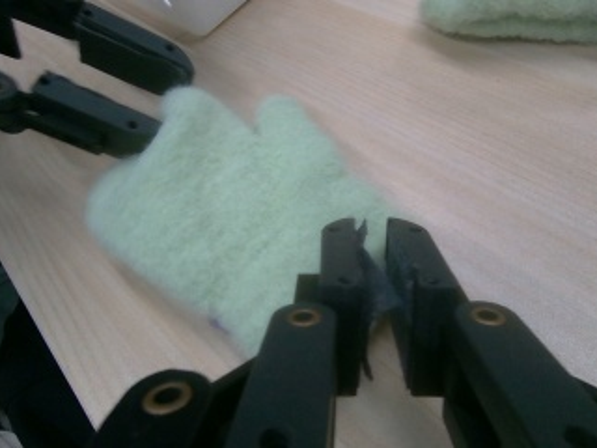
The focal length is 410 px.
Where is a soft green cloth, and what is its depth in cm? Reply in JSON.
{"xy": [211, 210], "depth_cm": 12.3}
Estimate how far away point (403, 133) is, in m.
0.149
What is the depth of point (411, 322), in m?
0.074
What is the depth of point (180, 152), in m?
0.124
